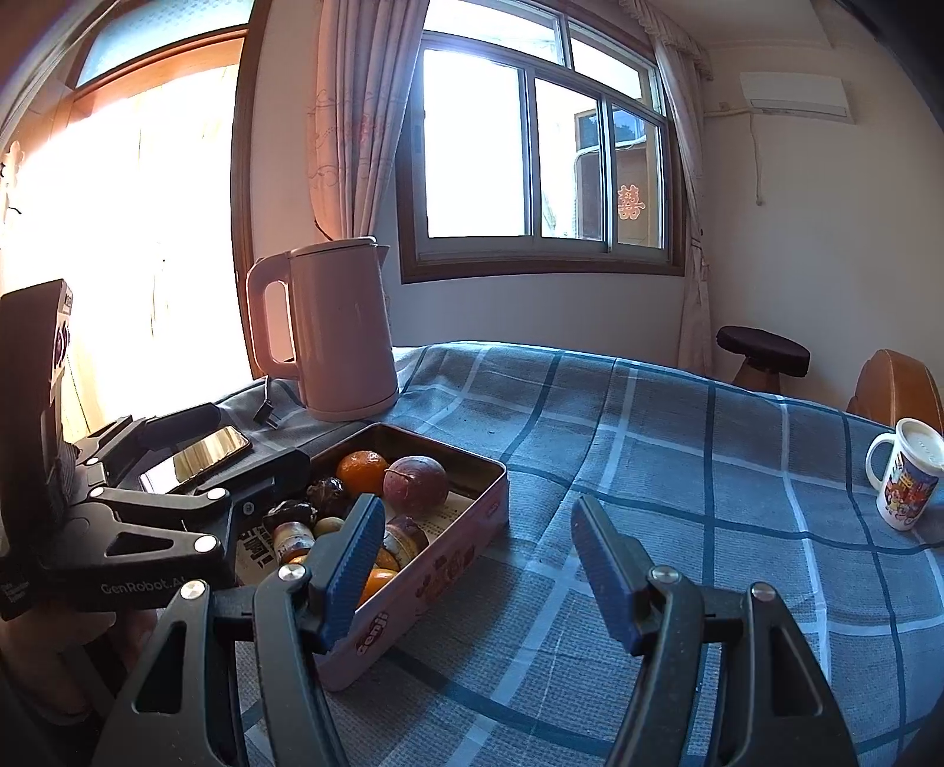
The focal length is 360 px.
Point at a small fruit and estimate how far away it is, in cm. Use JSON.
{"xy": [414, 480], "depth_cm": 26.0}
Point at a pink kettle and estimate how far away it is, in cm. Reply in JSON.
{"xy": [342, 369], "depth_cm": 43.5}
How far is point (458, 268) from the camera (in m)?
1.253
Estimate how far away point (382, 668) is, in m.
0.164
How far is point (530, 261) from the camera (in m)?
1.391
